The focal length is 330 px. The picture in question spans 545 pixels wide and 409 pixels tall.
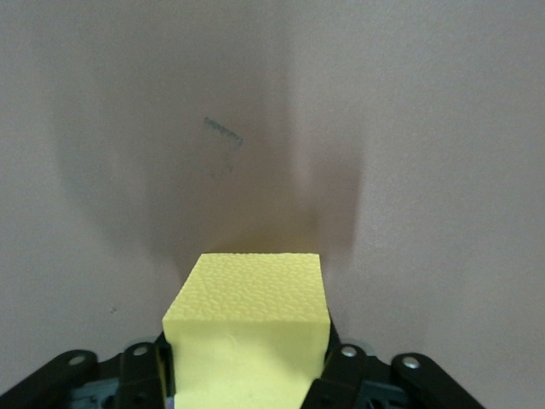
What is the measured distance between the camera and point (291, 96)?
0.145 meters

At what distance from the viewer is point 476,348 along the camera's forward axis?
0.178 meters

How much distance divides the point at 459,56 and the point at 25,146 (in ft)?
0.662

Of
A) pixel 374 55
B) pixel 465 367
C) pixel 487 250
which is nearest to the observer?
pixel 374 55

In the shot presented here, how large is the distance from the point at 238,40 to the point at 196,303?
109mm

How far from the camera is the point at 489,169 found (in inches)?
5.87

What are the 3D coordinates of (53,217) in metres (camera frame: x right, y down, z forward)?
(-0.115, 0.005, 0.170)

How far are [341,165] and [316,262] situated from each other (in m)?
0.048

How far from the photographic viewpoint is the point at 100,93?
14.9 cm

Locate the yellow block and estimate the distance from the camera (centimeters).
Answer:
(247, 336), 11.9 centimeters

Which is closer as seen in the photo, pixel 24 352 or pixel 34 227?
pixel 34 227

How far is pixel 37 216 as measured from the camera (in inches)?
6.69

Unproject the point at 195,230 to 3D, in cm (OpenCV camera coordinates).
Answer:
(-4.0, 1.1, 16.7)

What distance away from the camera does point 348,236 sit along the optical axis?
0.535 ft

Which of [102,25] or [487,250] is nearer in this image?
[102,25]

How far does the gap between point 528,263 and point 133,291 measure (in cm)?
20.4

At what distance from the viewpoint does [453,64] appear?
137 mm

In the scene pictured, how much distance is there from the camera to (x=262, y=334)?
0.119 m
